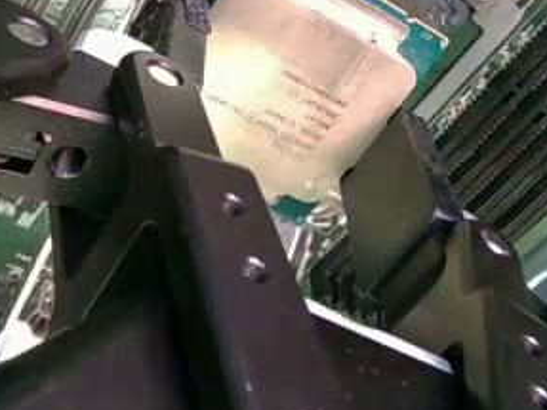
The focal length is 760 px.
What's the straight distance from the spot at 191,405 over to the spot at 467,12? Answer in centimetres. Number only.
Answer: 12.5
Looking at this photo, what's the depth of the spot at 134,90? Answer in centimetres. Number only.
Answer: 10.6
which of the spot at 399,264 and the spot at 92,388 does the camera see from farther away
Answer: spot at 399,264
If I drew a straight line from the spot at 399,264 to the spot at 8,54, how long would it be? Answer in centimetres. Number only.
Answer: 7.6
